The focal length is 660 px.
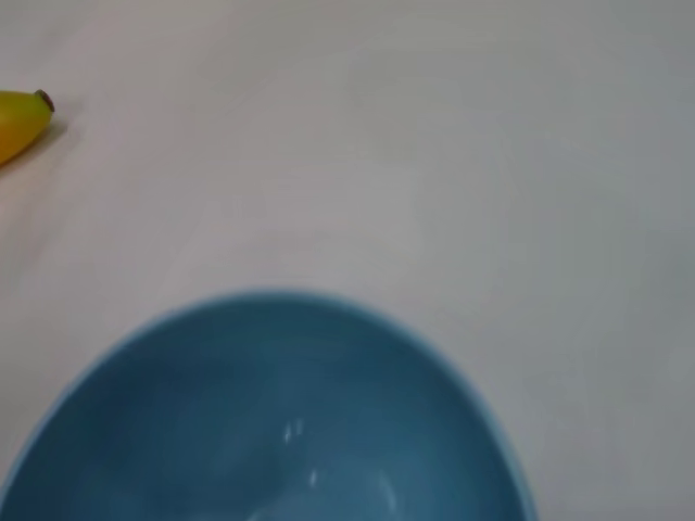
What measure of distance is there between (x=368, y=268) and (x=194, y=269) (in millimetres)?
79

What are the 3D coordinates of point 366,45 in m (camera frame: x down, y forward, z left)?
(-0.110, 0.333, -0.006)

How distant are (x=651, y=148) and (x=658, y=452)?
12.5cm

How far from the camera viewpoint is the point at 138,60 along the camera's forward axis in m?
0.360

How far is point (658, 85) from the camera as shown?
0.951ft

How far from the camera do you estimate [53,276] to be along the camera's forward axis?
0.306 metres

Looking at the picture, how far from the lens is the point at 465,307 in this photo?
25.9 centimetres

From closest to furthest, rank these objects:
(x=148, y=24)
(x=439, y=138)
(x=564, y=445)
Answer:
(x=564, y=445) → (x=439, y=138) → (x=148, y=24)

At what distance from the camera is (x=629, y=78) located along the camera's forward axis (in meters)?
0.295

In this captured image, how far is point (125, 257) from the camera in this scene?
0.993 feet

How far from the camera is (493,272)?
0.866ft

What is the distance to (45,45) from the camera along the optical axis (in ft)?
1.251

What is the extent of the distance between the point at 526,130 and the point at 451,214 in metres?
0.052

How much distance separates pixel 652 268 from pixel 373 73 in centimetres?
15.8

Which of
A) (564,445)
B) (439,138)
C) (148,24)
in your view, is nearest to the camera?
(564,445)

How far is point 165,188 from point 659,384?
8.99 inches

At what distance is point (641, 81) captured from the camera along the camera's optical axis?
29.2cm

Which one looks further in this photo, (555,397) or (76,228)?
(76,228)

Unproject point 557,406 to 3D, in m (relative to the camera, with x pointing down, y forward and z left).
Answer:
(0.052, 0.236, -0.072)

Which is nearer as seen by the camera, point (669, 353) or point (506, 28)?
point (669, 353)

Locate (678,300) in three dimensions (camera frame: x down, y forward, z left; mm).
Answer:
(14, 245, -119)

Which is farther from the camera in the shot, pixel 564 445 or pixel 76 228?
pixel 76 228

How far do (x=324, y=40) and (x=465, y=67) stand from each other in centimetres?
7.6
